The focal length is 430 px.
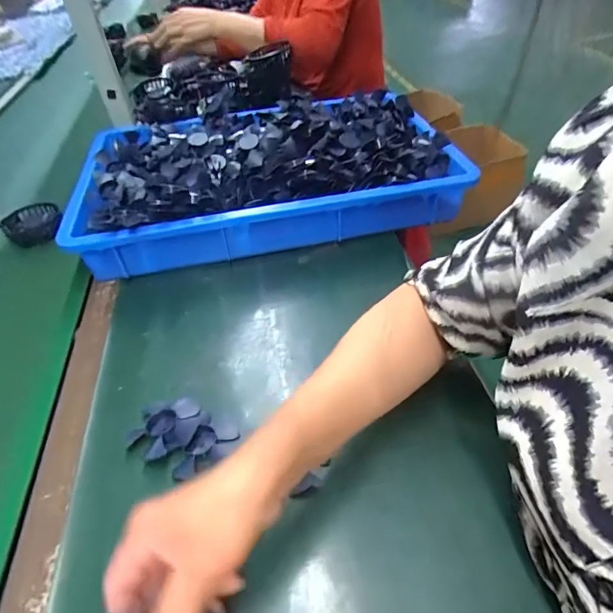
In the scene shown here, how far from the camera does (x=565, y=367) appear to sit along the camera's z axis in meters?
0.247

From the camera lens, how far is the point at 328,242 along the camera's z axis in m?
0.622

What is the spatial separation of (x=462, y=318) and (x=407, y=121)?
1.702 ft

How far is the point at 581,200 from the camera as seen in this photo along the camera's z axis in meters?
0.215

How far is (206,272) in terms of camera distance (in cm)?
60.2

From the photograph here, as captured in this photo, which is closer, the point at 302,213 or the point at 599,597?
the point at 599,597

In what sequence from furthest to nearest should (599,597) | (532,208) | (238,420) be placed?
(238,420)
(532,208)
(599,597)

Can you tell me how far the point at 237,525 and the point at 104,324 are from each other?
36.0 centimetres

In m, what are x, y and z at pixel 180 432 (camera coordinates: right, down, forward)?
(-0.118, 0.119, 0.405)

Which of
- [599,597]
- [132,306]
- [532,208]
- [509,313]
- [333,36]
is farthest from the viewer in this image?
[333,36]

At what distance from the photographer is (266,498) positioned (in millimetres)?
277

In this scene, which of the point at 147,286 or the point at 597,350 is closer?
the point at 597,350

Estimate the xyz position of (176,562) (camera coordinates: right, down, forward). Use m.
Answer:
(-0.078, 0.154, 0.259)

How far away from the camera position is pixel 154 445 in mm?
391

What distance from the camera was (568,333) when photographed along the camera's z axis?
0.790 ft

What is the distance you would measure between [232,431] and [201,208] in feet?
0.973

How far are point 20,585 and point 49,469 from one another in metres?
0.093

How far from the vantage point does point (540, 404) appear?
0.254 m

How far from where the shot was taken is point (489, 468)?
37.1cm

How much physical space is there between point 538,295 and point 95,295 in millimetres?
526

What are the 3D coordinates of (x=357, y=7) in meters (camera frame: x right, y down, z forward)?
(0.107, -0.631, 0.910)

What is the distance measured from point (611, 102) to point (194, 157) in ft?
1.684

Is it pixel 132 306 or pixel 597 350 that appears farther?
pixel 132 306
